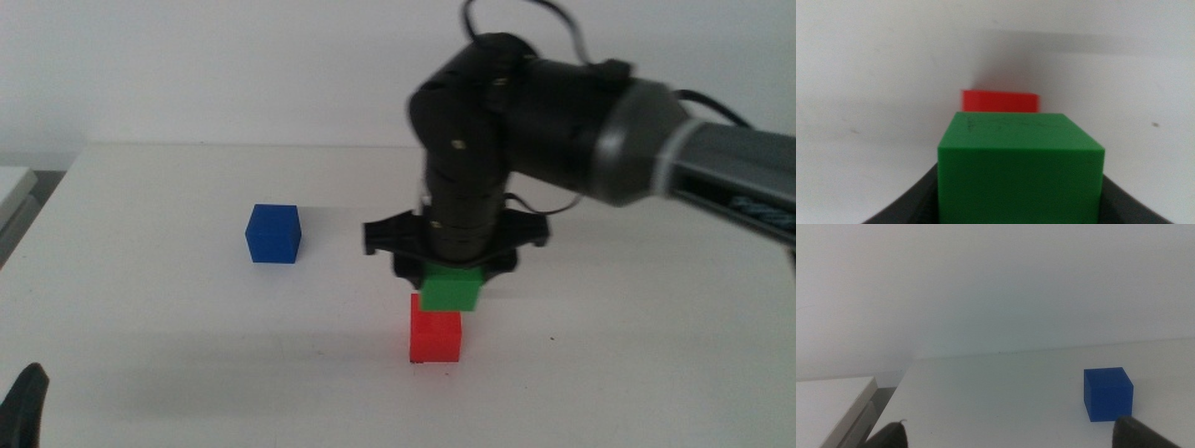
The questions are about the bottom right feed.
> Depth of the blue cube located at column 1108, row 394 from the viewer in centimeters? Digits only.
39.9
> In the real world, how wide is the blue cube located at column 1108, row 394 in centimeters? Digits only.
5.7
